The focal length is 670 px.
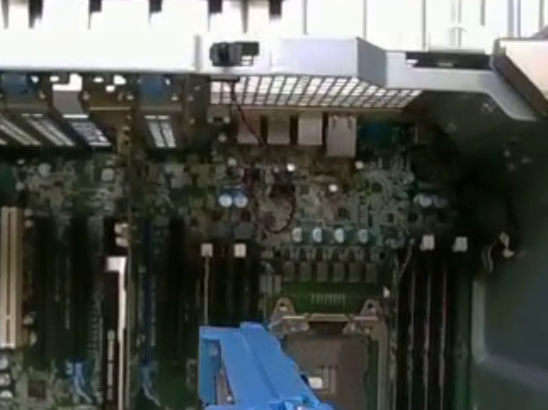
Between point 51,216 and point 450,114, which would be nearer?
point 450,114

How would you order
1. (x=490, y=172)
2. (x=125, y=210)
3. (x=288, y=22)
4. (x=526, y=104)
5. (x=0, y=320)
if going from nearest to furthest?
(x=526, y=104), (x=125, y=210), (x=0, y=320), (x=490, y=172), (x=288, y=22)

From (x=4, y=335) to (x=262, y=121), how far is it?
0.202 meters

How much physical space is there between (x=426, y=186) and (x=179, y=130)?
0.544 ft

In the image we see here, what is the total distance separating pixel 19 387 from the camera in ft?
1.291

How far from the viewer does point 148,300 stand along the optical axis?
1.328ft

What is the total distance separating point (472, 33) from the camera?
0.471 meters

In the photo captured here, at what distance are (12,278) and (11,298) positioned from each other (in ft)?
0.041

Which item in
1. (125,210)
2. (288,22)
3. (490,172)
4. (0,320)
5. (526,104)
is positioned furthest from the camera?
(288,22)

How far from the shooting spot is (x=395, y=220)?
16.86 inches

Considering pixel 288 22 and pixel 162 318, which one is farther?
pixel 288 22

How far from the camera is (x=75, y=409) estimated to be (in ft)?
1.299

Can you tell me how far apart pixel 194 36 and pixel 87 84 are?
0.065 meters

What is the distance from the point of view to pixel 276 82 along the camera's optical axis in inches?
11.97

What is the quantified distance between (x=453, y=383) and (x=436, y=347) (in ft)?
0.083

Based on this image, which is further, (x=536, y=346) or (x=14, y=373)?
(x=14, y=373)

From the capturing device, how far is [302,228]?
42.0 centimetres

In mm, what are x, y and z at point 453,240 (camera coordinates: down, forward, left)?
(23, 421, -110)

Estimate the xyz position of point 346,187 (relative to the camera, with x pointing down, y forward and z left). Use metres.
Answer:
(-0.010, 0.426, -0.044)

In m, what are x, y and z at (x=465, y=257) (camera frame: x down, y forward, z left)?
(0.034, 0.424, -0.118)

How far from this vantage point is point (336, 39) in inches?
11.01

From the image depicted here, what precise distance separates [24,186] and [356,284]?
0.703 ft

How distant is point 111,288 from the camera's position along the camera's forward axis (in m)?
0.339
